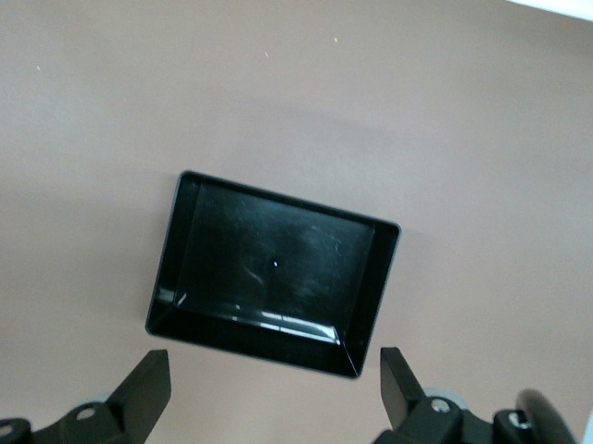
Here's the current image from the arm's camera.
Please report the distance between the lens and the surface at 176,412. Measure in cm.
62.2 cm
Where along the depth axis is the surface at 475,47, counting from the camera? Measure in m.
0.582 m
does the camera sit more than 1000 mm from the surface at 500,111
Nope
